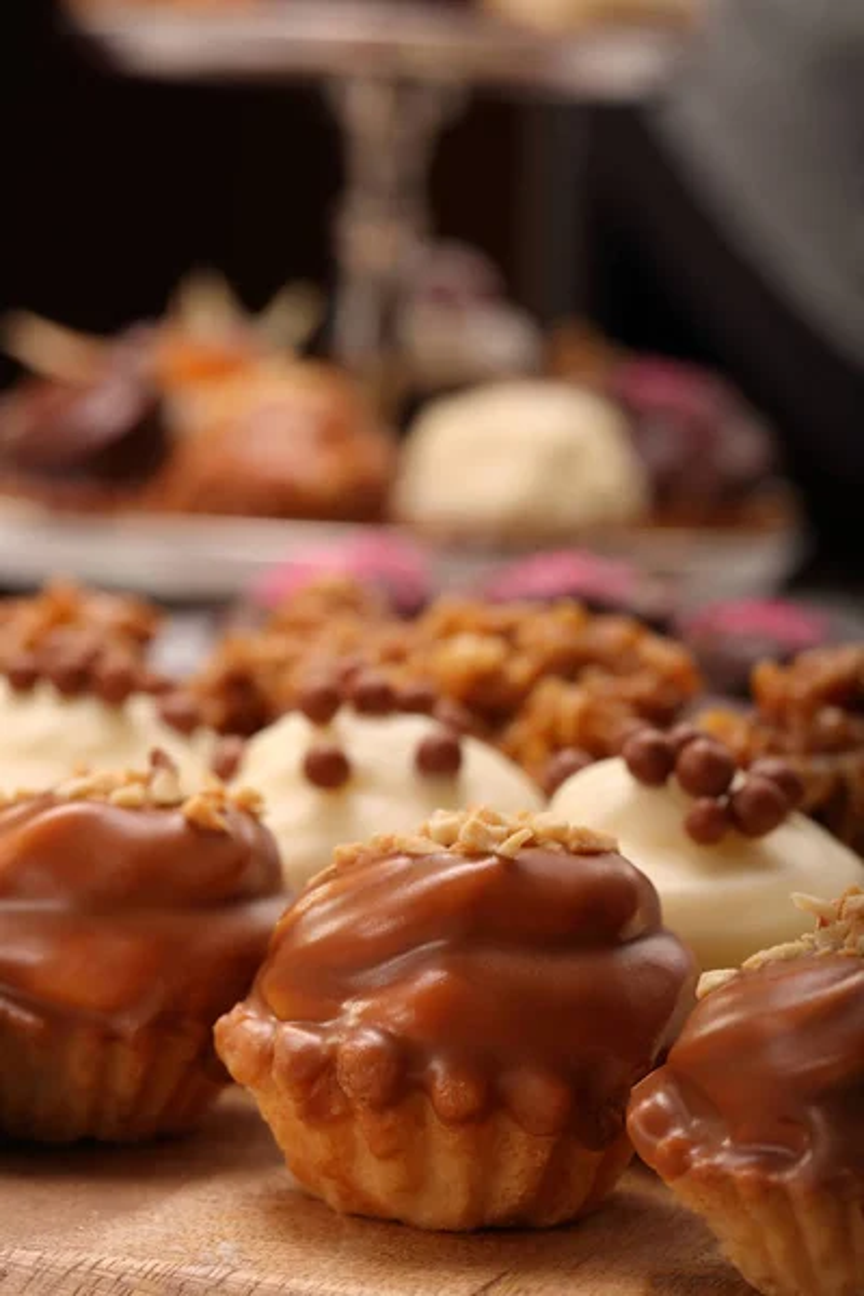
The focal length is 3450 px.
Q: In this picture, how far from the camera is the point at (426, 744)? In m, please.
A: about 0.499 m
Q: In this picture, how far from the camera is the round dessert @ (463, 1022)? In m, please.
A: about 0.425 m
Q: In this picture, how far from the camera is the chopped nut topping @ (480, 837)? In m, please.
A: about 0.436 m
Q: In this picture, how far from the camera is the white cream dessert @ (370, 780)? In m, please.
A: about 0.499 m
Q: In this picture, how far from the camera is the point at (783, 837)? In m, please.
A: about 0.479 m
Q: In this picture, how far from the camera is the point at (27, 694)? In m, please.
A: about 0.540 m
